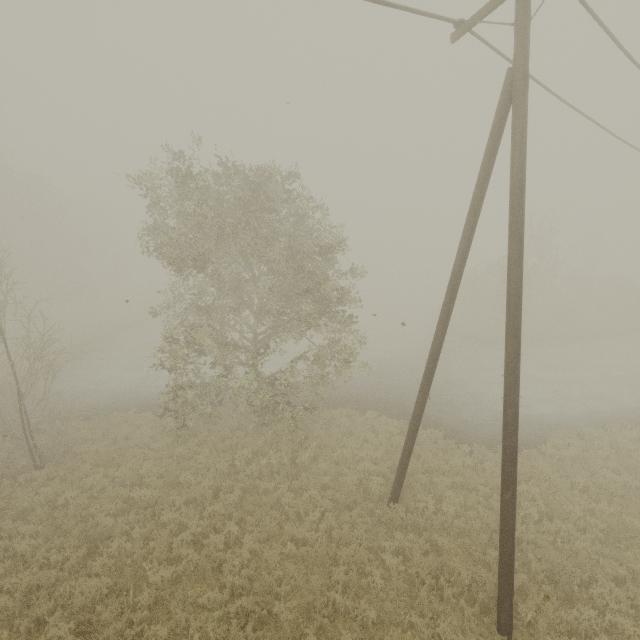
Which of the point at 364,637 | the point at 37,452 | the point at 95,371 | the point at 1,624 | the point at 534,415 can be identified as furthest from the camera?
the point at 95,371

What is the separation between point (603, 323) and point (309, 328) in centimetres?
3297

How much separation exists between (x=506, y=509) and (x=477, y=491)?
5.07 metres

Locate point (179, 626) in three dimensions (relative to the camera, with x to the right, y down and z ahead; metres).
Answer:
(-3.03, 6.60, 6.89)

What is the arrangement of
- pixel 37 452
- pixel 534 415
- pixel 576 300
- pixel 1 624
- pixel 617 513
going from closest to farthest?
pixel 1 624
pixel 617 513
pixel 37 452
pixel 534 415
pixel 576 300

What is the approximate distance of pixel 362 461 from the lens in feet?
38.2

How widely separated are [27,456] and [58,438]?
1798 mm

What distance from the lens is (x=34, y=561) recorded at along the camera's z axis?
27.8ft

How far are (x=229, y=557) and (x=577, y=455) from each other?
1271 centimetres

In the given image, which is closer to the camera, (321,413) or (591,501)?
(591,501)

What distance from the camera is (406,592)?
7609mm

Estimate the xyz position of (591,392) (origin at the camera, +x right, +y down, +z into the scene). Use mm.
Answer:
(15020, 4011, 17703)

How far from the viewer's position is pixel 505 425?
19.4 ft

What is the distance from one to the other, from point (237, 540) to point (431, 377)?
718 cm

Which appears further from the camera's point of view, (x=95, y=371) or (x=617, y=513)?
(x=95, y=371)

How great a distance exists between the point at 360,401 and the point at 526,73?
14785 millimetres

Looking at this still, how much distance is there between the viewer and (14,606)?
7.22 m

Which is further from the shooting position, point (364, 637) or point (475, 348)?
point (475, 348)

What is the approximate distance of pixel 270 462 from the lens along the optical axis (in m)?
12.0

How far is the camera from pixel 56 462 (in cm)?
1242

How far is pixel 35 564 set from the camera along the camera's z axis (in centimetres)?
838

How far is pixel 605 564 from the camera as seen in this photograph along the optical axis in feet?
25.7
